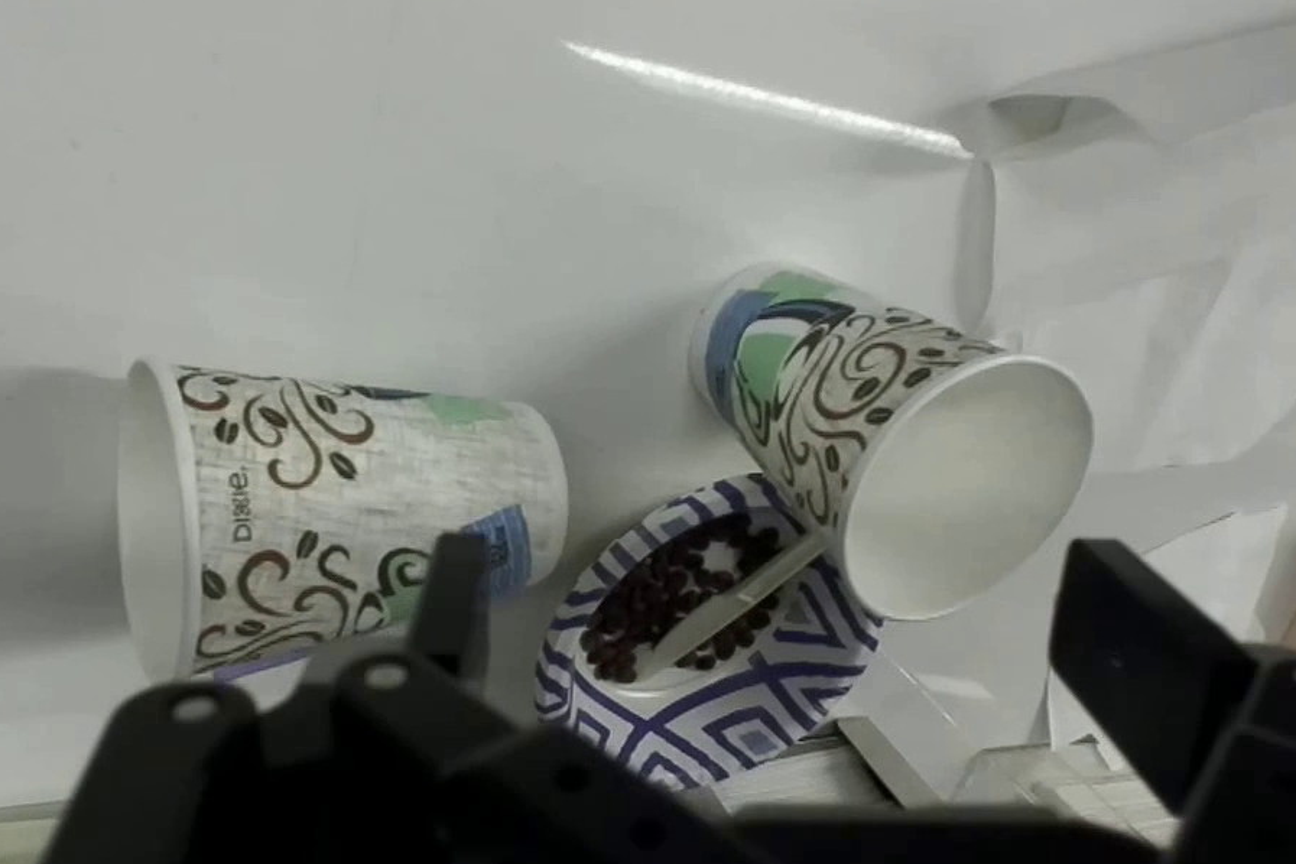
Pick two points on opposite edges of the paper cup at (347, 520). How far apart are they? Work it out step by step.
Actual span ≈ 13.6 cm
Edges: (120, 520), (565, 520)
Apparent span = 565 - 120 = 445 px
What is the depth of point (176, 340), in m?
0.306
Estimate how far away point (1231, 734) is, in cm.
9.7
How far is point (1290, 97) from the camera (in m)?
0.326
